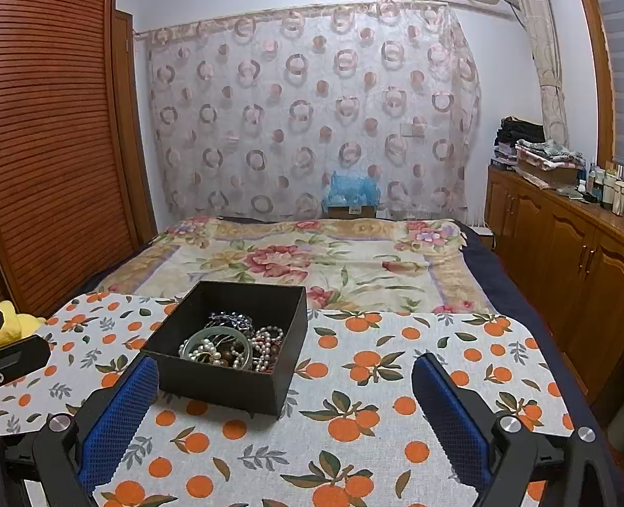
point (255, 207) depth (from camera):
223 cm
sensor-to-point (464, 471) distance:
6 cm
estimated depth of point (122, 239):
122 cm
est. distance point (291, 31) to point (66, 361):
218 cm
point (249, 235) z-depth:
143 cm
